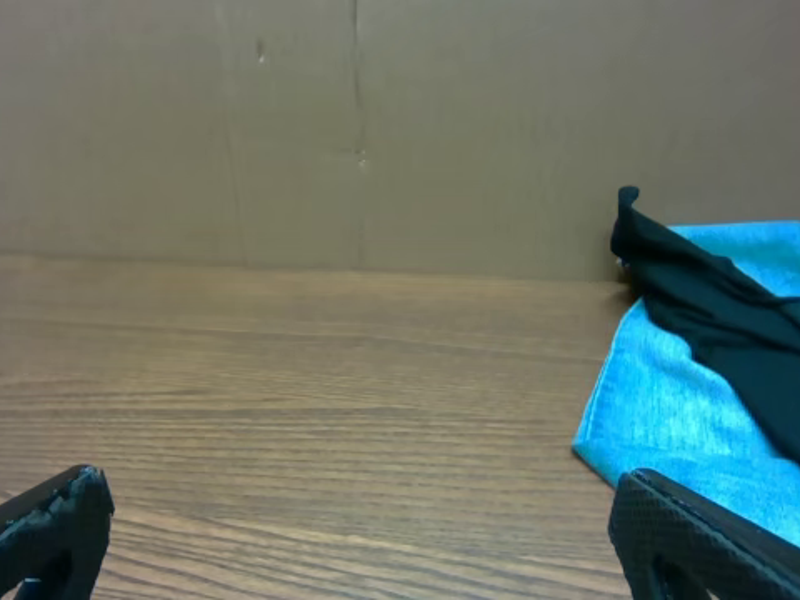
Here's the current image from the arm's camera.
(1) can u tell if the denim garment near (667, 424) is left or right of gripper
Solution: Right, that's it.
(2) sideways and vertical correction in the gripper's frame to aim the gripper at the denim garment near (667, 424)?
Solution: You'd move 212mm to the right and 163mm down.
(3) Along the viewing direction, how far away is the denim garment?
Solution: Approximately 372mm.
